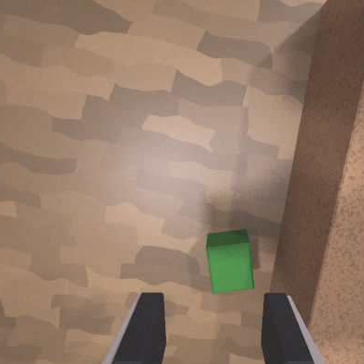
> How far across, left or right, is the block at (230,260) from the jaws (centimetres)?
Close to 1.0 centimetres to the right.
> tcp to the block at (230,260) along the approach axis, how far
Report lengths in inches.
The block at (230,260) is 3.1 inches ahead.
